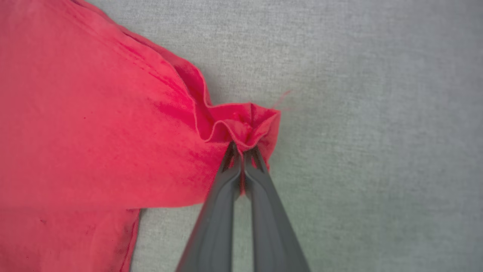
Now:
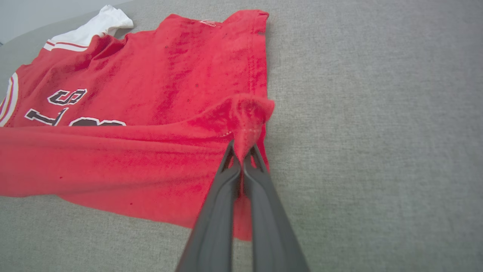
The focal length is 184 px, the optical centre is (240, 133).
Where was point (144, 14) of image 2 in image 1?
out of view
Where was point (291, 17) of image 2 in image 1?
[305, 80]
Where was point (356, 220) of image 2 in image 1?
out of view
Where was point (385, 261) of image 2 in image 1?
out of view
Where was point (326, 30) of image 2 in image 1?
[357, 129]
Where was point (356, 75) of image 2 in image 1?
[373, 236]
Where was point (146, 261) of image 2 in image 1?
out of view
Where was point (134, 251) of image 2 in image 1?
out of view
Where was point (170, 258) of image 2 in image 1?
out of view
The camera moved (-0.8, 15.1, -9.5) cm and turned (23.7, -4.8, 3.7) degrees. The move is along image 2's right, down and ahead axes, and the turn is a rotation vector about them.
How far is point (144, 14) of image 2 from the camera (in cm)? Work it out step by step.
Match in image 1: out of view, so can't triangulate
Estimated depth ~ 30.2 cm
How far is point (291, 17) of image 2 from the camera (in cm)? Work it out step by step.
Match in image 1: (305, 80)
Lens distortion: small
Corrected for the turn = (305, 80) rotated by (-23.7, 4.8, -3.7) degrees = (319, 153)
Shift in y = 153 - 17 = 136 px
Pixels from centre = 153 - 133 = 20 px
Depth = (focal length * move down - pixels from centre * move ahead) / shift = (184 * 15.1 - 20 * (-9.5)) / 136 = (2778.4 - (-190)) / 136 = 2968.4 / 136 = 21.8 cm
